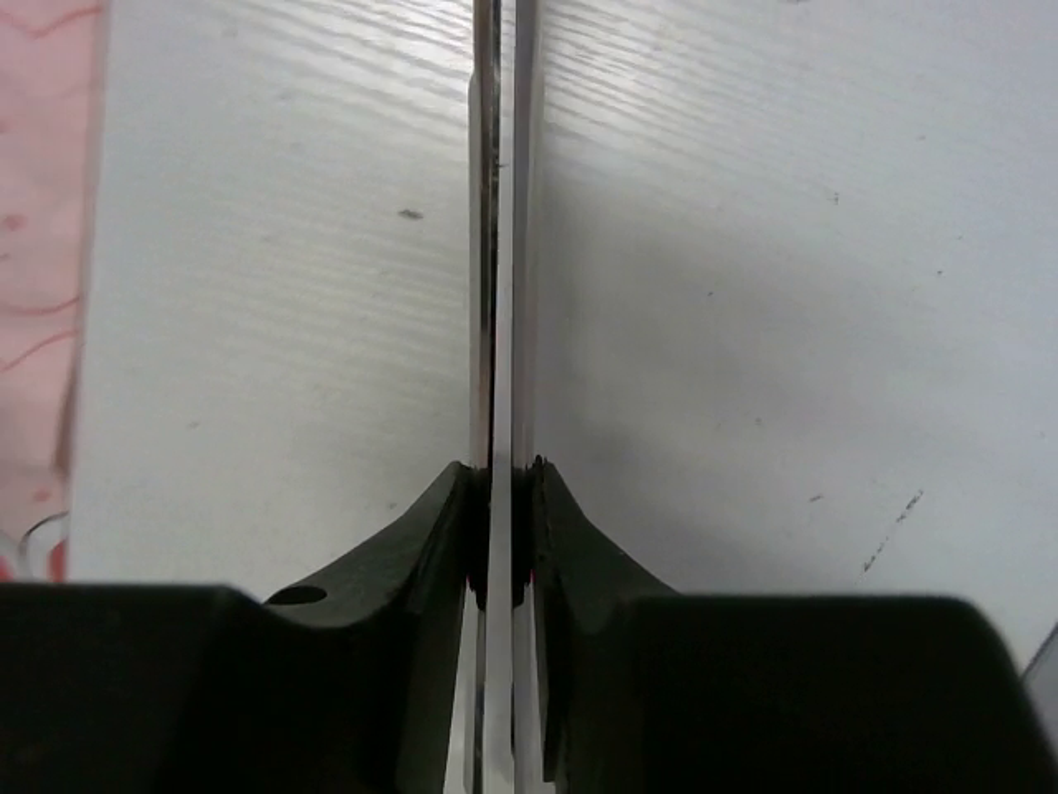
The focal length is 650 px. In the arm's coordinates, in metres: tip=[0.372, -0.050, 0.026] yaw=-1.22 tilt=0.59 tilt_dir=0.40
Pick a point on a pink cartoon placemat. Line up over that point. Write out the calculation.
Pink cartoon placemat: at (45, 33)
Going straight down, the gripper lands at: (506, 457)
Offset right in the picture ≈ -0.097 m
Offset up in the picture ≈ 0.094 m
Picture right, in the arm's axes = (cos(yaw), sin(yaw)) = (cos(-1.22), sin(-1.22)) = (0.344, -0.939)
Picture up, in the arm's axes = (-sin(yaw), cos(yaw)) = (0.939, 0.344)
Move = offset right × picture right + offset up × picture up = -0.097 × (0.344, -0.939) + 0.094 × (0.939, 0.344) = (0.055, 0.123) m
New position = tip + move = (0.372, -0.050) + (0.055, 0.123) = (0.427, 0.073) m
Distance to move = √(0.055² + 0.123²) = 0.135 m
Lined up before moving (within 0.02 m)? 0.135 ≥ 0.02, so no
